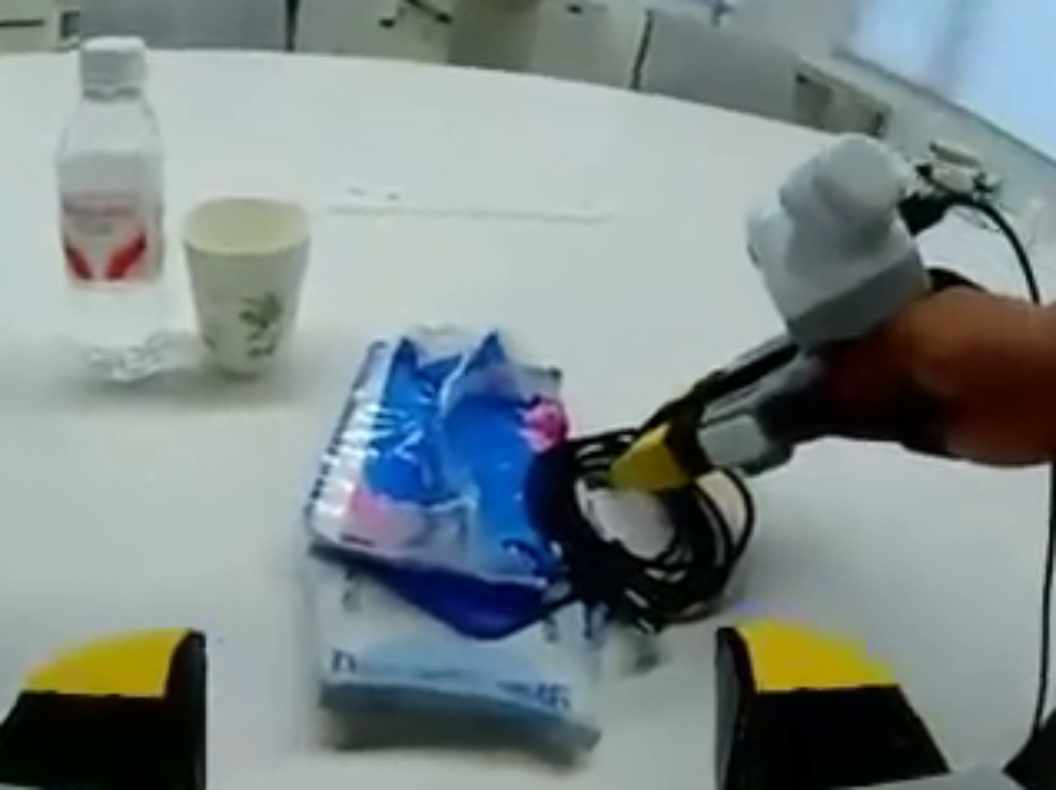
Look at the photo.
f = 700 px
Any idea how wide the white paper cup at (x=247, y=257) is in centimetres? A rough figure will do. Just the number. 6
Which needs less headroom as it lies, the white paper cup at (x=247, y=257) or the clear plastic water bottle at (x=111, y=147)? white paper cup
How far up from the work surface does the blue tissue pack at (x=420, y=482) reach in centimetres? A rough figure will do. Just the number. 5
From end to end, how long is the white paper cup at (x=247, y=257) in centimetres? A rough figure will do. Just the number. 10
